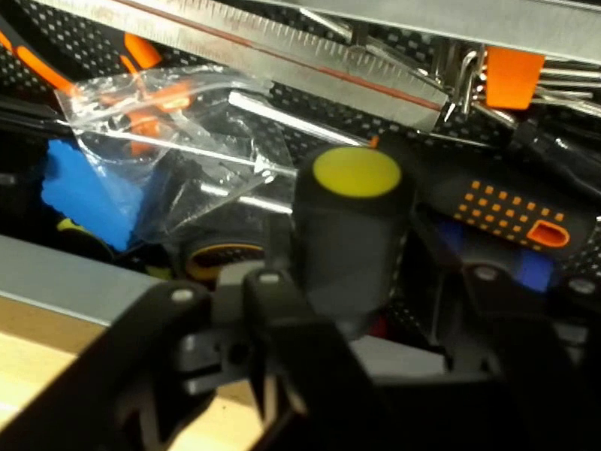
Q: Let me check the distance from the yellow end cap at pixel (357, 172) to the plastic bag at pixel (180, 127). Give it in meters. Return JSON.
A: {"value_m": 0.181}
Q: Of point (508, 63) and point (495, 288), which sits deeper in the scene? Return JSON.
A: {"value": "point (508, 63)"}
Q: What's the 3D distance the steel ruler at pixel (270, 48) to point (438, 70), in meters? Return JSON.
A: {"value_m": 0.081}
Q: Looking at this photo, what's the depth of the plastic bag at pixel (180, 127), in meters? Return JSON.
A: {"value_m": 0.306}
